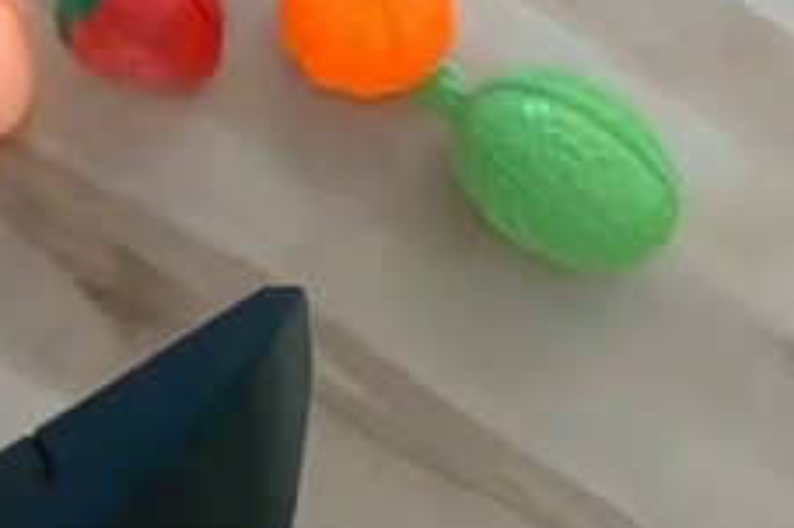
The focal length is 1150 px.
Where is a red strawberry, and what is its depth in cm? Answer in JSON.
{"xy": [138, 1], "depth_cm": 30.4}
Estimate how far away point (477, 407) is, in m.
0.333
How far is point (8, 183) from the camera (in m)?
0.323
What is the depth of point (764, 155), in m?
0.372
